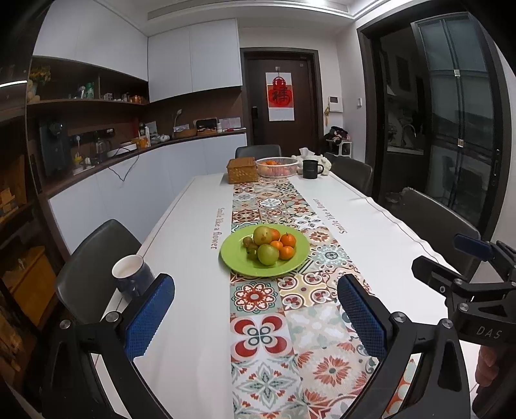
Query: Turning the picture 90 degrees anticlockwise into portrait, which half would hold the dark blue mug at (x=133, y=275), the top or bottom?
Result: bottom
Query: In standard image pixel coordinates, would the check x(the dark blue mug at (x=133, y=275)) > x(the fruit at (x=267, y=253)) pass?
Result: no
Query: A list sorted from nearest to farthest from the camera puts the black mug at (x=310, y=166) before the fruit at (x=267, y=253). Is that order correct or wrong?
Result: wrong
